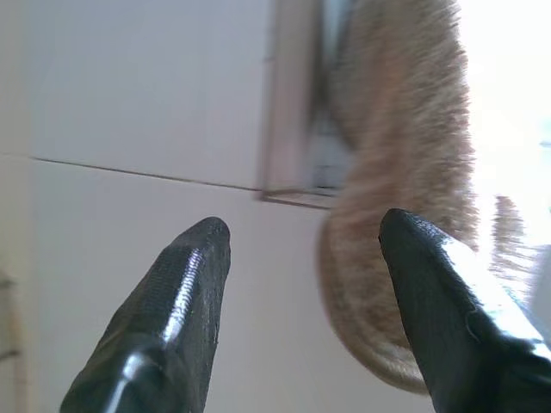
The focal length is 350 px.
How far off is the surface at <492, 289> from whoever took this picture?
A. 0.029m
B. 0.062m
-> B.
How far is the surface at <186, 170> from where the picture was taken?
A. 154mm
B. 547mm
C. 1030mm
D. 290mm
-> D.
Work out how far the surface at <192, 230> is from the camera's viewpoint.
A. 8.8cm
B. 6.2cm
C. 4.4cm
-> A.
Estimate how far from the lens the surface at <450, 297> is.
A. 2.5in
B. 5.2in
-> A.
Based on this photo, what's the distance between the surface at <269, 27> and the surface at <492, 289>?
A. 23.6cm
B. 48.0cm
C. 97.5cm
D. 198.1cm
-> A.
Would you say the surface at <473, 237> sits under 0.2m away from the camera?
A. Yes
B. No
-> A.
